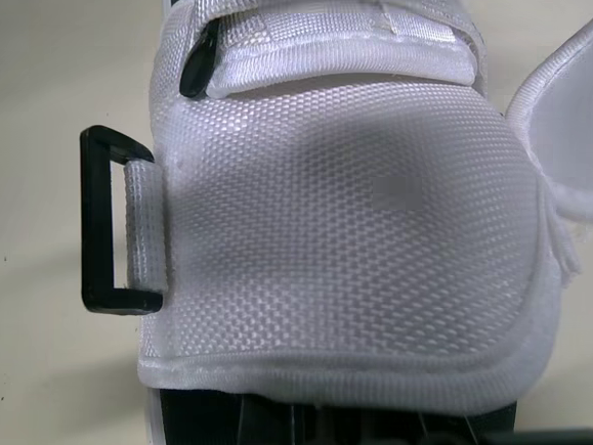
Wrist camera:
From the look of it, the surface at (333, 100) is 7.8 cm from the camera.
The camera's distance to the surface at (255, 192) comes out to 7.7 cm.
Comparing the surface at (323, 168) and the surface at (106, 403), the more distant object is the surface at (106, 403).
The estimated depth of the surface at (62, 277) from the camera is 14.7 cm.
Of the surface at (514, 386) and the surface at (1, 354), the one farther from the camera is the surface at (1, 354).
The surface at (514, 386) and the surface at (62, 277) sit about 14.8 cm from each other.
